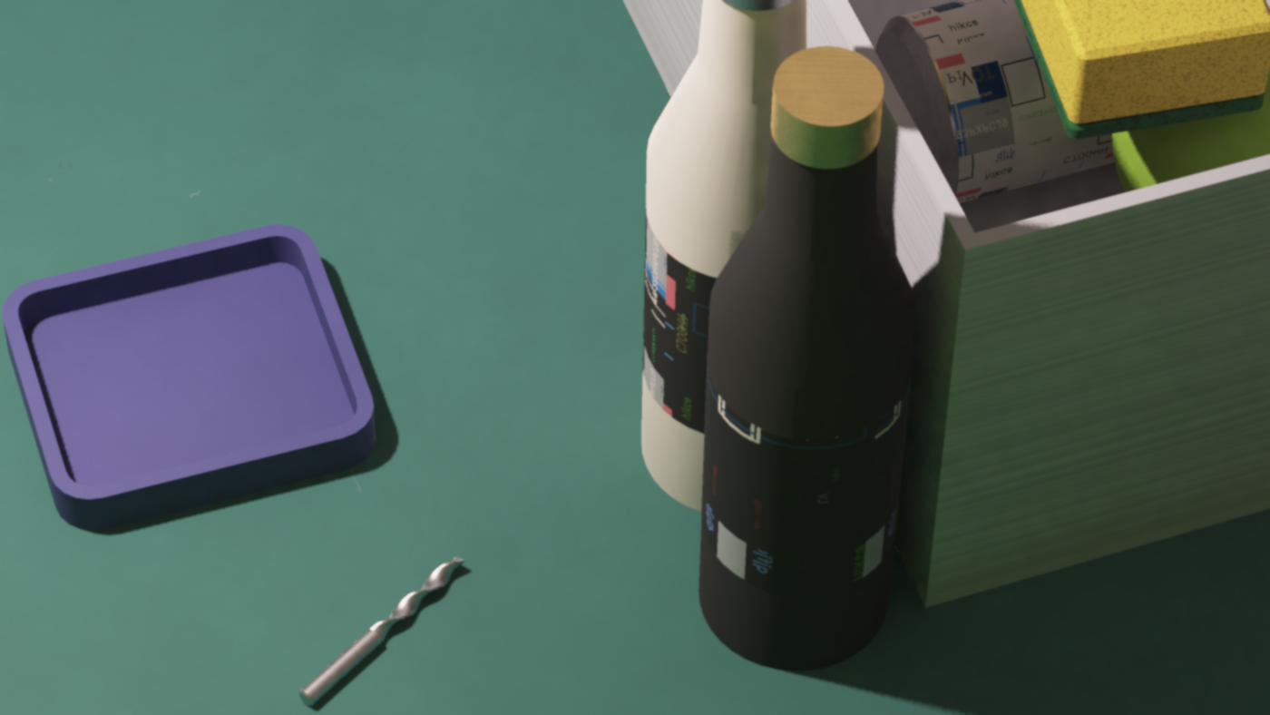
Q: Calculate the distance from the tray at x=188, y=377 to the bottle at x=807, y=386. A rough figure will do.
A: approx. 0.3 m
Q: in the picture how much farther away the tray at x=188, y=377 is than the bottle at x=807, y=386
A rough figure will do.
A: approx. 0.2 m
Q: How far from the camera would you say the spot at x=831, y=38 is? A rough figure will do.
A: approx. 1.2 m
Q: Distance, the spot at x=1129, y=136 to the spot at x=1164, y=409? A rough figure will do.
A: approx. 0.1 m
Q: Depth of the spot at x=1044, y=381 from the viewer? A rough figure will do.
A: approx. 1.2 m
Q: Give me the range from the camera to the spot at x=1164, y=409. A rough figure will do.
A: approx. 1.2 m
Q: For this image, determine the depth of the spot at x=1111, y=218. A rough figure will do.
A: approx. 1.2 m
